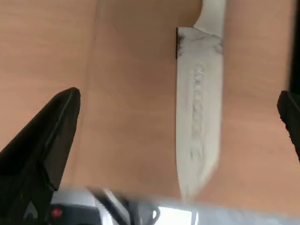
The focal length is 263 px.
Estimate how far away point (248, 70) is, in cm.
27.9
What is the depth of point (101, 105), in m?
0.270
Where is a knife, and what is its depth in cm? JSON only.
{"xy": [197, 112], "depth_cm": 26.0}
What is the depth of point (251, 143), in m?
0.272
